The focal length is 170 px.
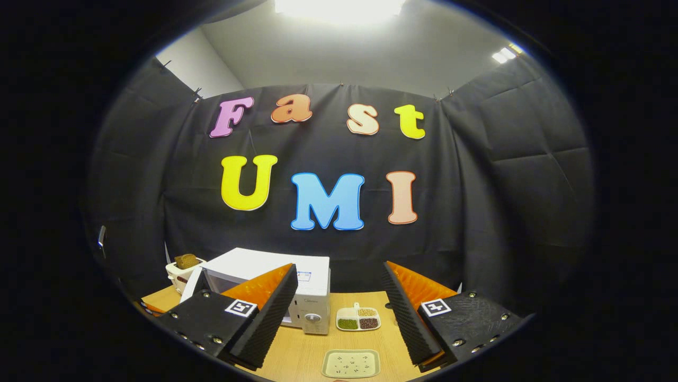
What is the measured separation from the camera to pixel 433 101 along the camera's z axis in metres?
0.924

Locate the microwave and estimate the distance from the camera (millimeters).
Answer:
(307, 276), 447 millimeters

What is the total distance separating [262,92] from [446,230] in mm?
1446

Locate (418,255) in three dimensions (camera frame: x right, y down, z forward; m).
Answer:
(0.439, 0.389, 0.815)

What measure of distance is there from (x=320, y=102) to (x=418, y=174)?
73.1cm

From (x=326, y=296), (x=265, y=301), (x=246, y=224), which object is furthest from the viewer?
(x=246, y=224)

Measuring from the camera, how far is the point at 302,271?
47.5 centimetres

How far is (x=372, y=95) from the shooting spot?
0.908m

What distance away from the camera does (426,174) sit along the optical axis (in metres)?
0.869

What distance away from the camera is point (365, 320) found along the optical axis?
1.492 ft

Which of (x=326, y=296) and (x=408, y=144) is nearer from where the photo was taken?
(x=326, y=296)

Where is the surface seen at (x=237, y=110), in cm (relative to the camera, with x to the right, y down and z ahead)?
(-61.7, -57.2, 76.4)

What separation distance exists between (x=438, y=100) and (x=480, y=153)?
625 millimetres

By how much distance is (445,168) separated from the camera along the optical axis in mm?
839

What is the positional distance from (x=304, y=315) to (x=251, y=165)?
773 mm

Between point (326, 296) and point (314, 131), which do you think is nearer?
point (326, 296)

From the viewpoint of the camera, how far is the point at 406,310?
73 millimetres

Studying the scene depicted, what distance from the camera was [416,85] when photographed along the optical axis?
68.42 inches
